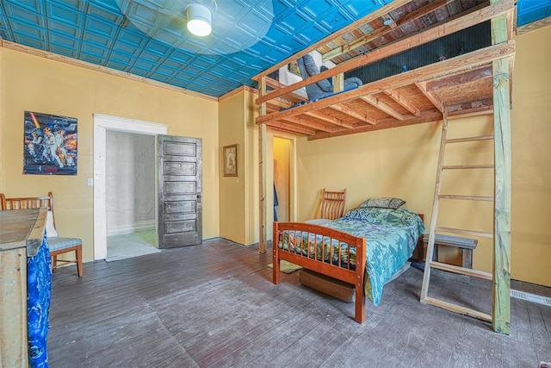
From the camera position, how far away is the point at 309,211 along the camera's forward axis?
5.40 metres

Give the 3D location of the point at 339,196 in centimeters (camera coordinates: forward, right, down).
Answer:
(470, 128, 26)

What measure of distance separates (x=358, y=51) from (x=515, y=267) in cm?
391

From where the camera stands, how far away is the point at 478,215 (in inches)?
125

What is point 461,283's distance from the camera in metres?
2.86

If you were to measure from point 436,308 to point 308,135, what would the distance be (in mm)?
3933

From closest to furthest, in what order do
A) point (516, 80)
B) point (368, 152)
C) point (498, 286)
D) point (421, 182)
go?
point (498, 286), point (516, 80), point (421, 182), point (368, 152)

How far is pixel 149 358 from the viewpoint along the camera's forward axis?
169 cm

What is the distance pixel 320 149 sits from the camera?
5160 mm

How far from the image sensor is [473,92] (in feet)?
9.07

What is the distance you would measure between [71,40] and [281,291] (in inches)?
163

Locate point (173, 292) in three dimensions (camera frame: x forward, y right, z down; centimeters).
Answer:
(267, -116, 123)

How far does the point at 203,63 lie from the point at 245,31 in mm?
1101

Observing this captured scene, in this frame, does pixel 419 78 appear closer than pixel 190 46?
Yes

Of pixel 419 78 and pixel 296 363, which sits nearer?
pixel 296 363

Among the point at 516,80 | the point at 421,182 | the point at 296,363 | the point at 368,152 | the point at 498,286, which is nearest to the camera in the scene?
the point at 296,363

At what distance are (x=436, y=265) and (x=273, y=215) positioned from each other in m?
3.32

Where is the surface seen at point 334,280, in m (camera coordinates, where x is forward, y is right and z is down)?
(2.57, 0.64, 1.05)

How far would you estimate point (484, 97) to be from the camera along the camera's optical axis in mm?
2973

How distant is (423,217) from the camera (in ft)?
12.0

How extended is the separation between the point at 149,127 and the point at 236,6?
274cm

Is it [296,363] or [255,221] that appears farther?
[255,221]

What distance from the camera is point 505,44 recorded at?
1.89 m
